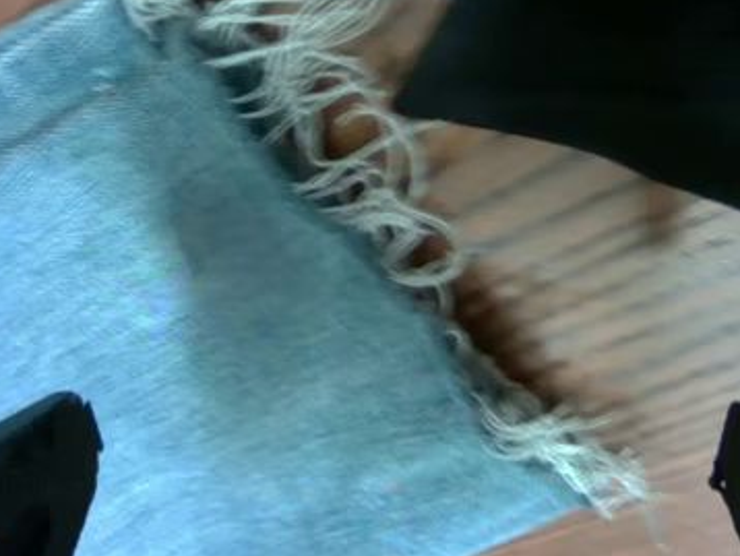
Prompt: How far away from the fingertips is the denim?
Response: The denim sits 8.8 centimetres from the gripper's fingertips.

